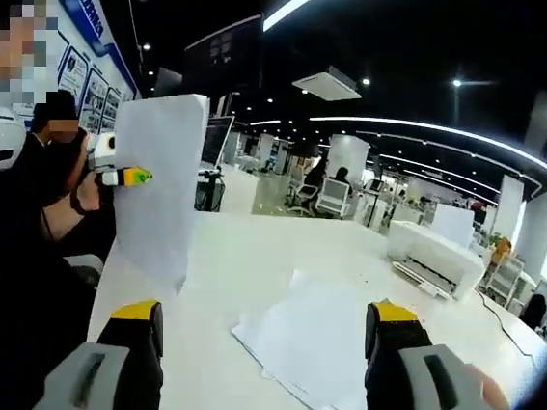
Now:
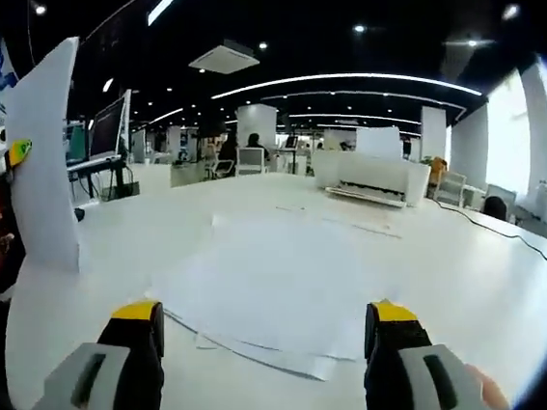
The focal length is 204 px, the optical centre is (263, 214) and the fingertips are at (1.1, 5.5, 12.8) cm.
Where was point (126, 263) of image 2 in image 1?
[220, 295]
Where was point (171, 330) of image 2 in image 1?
[247, 361]
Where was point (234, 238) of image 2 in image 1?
[308, 298]
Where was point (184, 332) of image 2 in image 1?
[255, 365]
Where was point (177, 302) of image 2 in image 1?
[256, 341]
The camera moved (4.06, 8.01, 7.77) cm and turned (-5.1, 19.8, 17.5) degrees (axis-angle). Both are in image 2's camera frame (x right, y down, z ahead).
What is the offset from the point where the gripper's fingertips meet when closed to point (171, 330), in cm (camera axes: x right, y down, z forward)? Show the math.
Match in image 1: (247, 361)
Lens distortion: too large to triangulate
Depth by eye ≈ 13.7 cm
Right of the camera ≈ -7.7 cm
Down from the camera ≈ 9.7 cm
From the fingertips = (right, down, depth) − fingertips = (-7.7, 9.7, 13.7) − (1.1, 5.5, 12.8) = (-8.8, 4.2, 0.9) cm
Is that point where the fingertips would close? no
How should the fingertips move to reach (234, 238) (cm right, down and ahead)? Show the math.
Match in image 1: (308, 298)
Lens distortion: too large to triangulate
Depth by eye ≈ 31.8 cm
Right of the camera ≈ -4.5 cm
Down from the camera ≈ 3.9 cm
From the fingertips = (right, down, depth) − fingertips = (-4.5, 3.9, 31.8) − (1.1, 5.5, 12.8) = (-5.6, -1.6, 19.0) cm
Is that point where the fingertips would close? no
